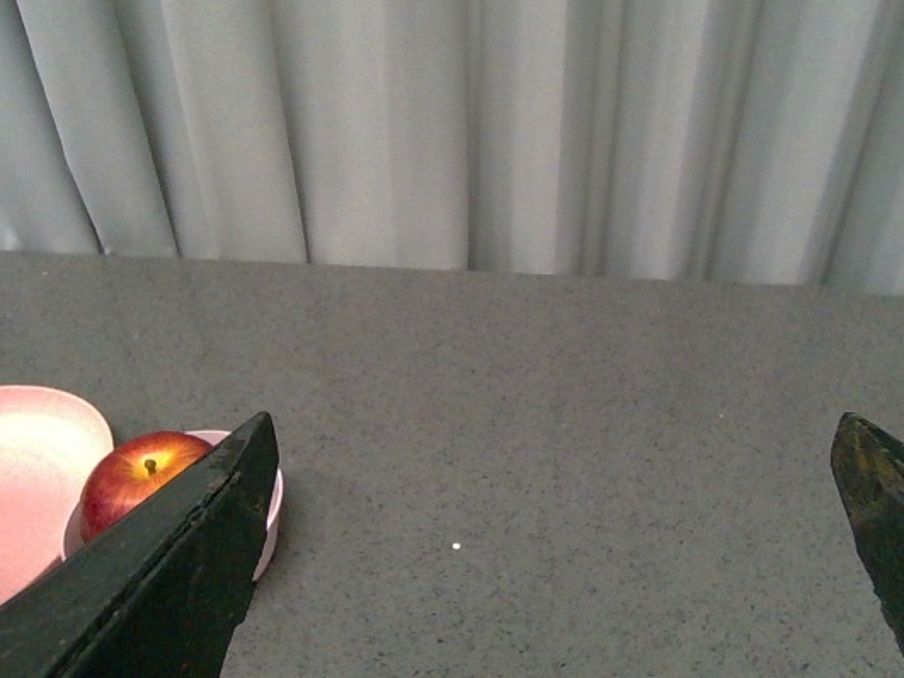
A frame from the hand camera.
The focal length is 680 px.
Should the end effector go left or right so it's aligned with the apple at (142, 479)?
Left
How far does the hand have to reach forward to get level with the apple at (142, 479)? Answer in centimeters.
17.2 cm
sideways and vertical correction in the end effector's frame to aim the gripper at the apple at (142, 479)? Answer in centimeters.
Left: 18.6 cm, then down: 19.4 cm
